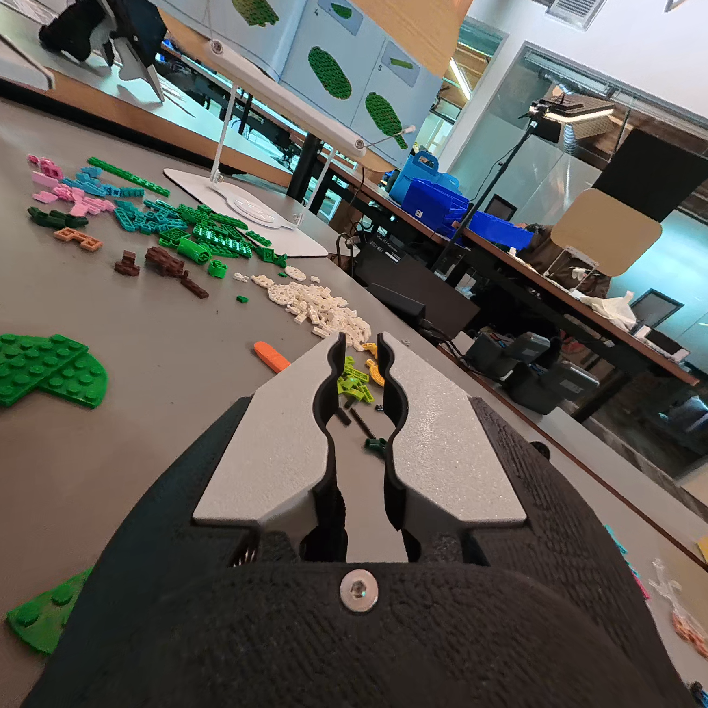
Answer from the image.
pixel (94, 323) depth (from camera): 207 mm.
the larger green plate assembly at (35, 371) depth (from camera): 157 mm.
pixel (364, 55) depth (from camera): 441 mm.
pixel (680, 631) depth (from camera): 243 mm.
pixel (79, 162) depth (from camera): 373 mm.
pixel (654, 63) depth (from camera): 2699 mm.
